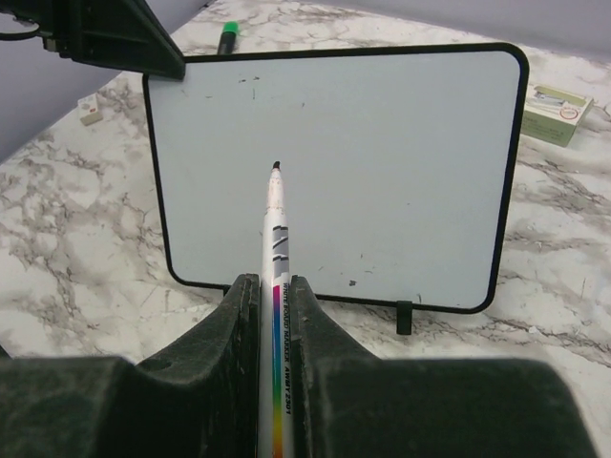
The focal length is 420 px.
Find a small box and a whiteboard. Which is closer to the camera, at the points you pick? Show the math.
Small box: at (555, 112), depth ≈ 44.5 cm
Whiteboard: at (386, 123), depth ≈ 29.5 cm
Compare the depths: 29.5 < 44.5
Answer: whiteboard
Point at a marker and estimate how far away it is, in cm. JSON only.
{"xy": [231, 26], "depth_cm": 71.7}
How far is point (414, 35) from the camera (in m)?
0.629
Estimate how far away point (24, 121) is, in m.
0.686
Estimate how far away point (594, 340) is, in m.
0.340
